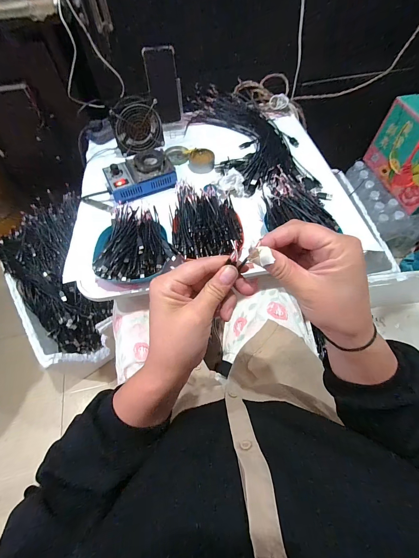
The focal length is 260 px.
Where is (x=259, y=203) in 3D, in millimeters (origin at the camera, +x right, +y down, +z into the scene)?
(113, -170, 591)

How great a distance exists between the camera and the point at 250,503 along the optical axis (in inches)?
7.94

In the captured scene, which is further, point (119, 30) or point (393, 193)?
point (393, 193)

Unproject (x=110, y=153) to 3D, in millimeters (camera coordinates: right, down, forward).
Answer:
(-258, -328, 688)

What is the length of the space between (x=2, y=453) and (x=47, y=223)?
2.383ft

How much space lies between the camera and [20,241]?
0.838m

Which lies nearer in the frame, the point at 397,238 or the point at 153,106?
the point at 153,106

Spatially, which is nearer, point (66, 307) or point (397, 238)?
point (66, 307)

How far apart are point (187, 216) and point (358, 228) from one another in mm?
357

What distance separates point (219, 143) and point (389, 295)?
2.277 ft

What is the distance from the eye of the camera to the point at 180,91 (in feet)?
2.306

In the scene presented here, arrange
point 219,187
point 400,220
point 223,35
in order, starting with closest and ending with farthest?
point 219,187
point 223,35
point 400,220

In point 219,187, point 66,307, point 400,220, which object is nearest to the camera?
point 219,187

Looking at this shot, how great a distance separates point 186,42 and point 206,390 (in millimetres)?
828

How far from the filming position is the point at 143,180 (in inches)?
22.98

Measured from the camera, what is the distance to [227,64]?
2.392 feet

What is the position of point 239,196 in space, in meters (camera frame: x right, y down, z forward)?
(0.068, -0.188, 0.604)

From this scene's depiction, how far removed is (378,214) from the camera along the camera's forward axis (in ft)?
3.150

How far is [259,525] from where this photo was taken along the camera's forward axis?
0.190 metres

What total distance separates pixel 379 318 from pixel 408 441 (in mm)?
656

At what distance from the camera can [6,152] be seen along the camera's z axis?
0.796 metres

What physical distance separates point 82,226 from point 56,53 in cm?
43.8

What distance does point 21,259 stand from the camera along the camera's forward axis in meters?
0.830
